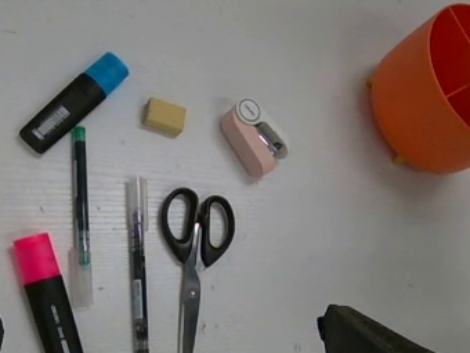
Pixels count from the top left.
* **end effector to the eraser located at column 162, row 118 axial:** 29.0 cm
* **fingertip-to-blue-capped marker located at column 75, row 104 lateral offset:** 7.6 cm to the left
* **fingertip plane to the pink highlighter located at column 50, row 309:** 12.6 cm
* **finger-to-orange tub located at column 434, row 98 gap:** 42.7 cm
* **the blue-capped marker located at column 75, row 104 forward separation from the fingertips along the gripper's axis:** 27.2 cm
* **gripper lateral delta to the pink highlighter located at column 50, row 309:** 8.5 cm to the left
